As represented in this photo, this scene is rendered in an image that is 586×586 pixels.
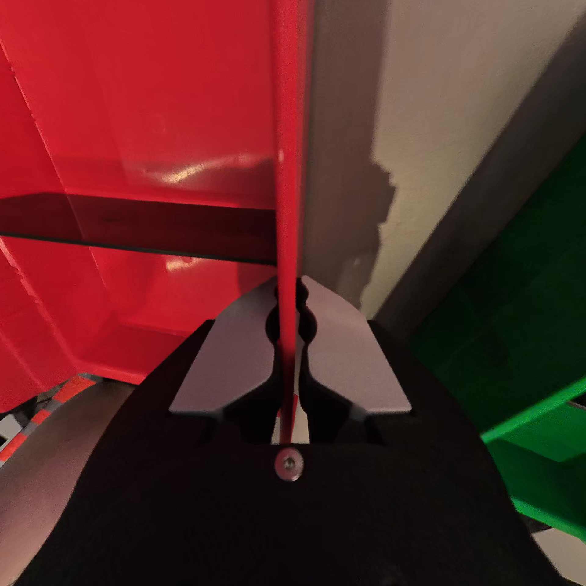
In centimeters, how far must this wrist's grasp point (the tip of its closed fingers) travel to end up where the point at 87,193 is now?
16.6

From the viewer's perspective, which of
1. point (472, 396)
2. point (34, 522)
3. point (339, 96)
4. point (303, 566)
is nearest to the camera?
point (303, 566)

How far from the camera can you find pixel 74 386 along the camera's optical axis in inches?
55.49

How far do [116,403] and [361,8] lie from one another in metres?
0.408

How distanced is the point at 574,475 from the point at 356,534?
318 mm

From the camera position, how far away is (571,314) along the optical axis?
0.079 metres

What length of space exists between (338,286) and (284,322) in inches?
4.07

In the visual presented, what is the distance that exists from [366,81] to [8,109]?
20.9 centimetres

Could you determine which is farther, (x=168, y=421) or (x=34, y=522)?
(x=34, y=522)

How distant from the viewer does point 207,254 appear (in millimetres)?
107

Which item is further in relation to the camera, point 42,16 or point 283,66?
point 42,16

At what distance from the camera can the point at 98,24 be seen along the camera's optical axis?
127 mm

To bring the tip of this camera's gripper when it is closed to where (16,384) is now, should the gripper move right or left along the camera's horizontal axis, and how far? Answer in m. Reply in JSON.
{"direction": "left", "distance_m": 0.201}

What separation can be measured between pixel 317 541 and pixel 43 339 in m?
0.250

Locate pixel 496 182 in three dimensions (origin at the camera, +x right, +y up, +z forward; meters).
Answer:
(0.107, 0.059, 0.130)

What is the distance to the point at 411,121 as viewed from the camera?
125 millimetres

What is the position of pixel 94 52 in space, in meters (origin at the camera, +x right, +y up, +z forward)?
(-0.108, 0.131, 0.134)

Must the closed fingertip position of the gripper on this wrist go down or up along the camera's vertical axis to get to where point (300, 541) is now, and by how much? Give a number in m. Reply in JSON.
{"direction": "down", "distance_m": 0.048}

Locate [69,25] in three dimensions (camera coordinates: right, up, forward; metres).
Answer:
(-0.118, 0.141, 0.130)

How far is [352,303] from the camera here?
7.59 inches

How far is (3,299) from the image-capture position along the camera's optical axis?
0.550 ft

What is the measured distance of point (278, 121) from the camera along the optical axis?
6.4 centimetres

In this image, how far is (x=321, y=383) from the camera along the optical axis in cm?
7.1

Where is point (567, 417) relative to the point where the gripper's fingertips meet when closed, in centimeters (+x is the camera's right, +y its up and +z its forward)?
(22.5, -10.8, 5.5)

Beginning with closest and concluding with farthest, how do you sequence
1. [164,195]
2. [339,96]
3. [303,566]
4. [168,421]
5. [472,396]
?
1. [303,566]
2. [168,421]
3. [472,396]
4. [339,96]
5. [164,195]

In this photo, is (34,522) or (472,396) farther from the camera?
(34,522)

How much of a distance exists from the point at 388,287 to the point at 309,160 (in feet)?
0.330
